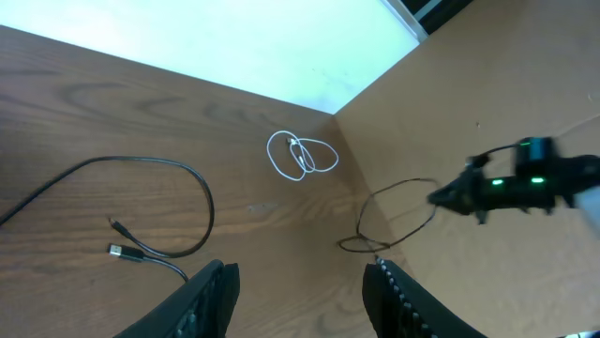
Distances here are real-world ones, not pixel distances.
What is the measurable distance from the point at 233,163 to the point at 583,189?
0.563 metres

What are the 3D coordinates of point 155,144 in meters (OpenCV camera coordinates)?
(-0.238, -0.041, 0.491)

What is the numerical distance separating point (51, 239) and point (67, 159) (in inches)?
4.23

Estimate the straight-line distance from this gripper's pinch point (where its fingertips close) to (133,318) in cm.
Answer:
34.8

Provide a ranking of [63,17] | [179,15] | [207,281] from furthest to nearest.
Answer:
[179,15]
[63,17]
[207,281]

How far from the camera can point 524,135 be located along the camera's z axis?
0.743m

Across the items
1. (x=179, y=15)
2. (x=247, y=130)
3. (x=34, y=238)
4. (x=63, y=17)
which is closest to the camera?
(x=34, y=238)

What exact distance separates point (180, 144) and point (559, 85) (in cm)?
83.9

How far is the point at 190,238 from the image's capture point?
1.483 ft

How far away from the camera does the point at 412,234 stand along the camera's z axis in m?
0.915

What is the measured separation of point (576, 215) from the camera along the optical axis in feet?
2.243

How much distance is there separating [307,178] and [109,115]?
1.463 feet

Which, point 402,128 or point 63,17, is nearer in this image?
point 63,17

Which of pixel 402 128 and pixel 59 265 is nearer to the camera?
pixel 59 265

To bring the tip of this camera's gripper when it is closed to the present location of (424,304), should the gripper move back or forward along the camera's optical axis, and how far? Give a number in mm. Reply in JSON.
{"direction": "back", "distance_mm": 28}

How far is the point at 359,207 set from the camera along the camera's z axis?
881 mm

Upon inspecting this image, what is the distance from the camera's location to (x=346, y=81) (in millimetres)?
916

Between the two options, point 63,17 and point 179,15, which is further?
point 179,15

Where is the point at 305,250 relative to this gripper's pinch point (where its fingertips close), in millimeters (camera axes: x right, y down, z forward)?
(7, 130, 524)

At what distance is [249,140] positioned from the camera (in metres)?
0.671

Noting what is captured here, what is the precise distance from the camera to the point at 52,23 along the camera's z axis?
1.421 ft

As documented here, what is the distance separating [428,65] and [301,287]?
71.2 cm

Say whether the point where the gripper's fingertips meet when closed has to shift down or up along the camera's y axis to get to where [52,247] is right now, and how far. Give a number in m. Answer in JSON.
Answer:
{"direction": "down", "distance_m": 0.051}

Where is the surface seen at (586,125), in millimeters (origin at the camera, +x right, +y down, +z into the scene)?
(633, -98, 672)

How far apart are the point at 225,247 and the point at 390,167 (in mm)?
630

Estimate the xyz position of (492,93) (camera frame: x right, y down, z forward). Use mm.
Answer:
(493, -197, 782)

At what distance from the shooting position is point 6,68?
1.265 feet
